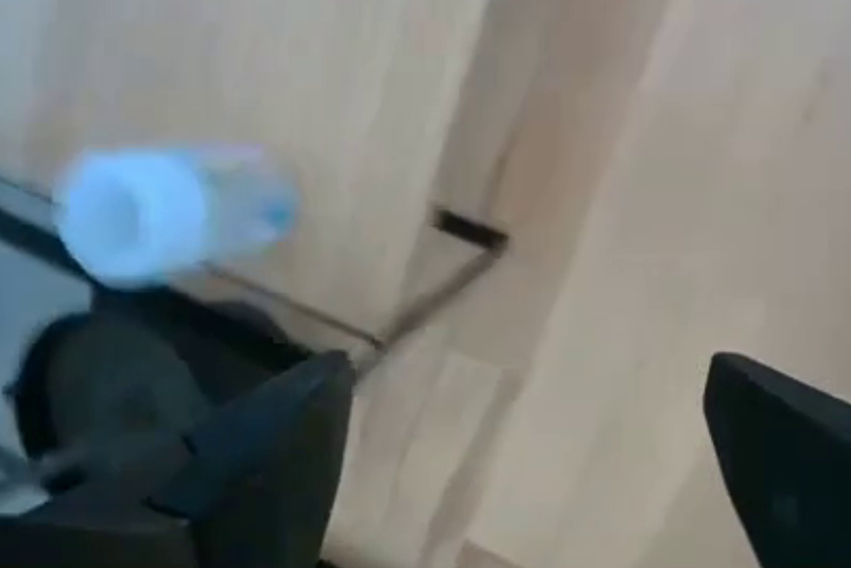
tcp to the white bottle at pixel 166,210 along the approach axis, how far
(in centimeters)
6.5
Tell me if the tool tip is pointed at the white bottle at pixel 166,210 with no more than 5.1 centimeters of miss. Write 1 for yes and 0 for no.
0
